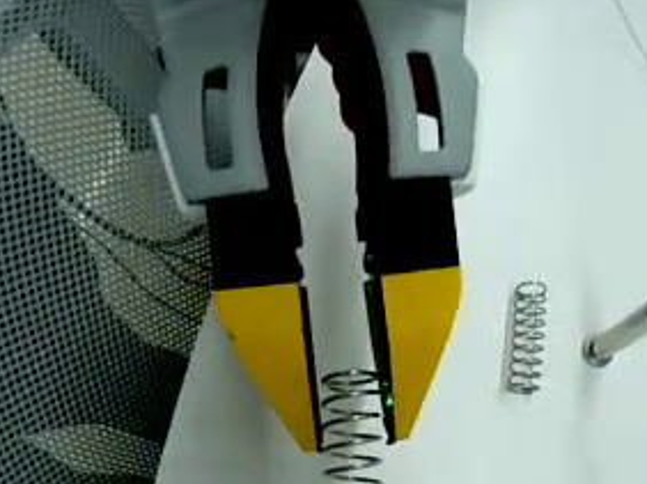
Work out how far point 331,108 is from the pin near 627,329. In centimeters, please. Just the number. 20.1
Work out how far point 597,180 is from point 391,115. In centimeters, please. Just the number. 20.1
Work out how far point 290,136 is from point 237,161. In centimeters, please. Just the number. 16.5
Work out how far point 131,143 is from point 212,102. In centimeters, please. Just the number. 12.2
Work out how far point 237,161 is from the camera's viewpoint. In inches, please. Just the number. 4.4
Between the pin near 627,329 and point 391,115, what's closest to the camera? point 391,115
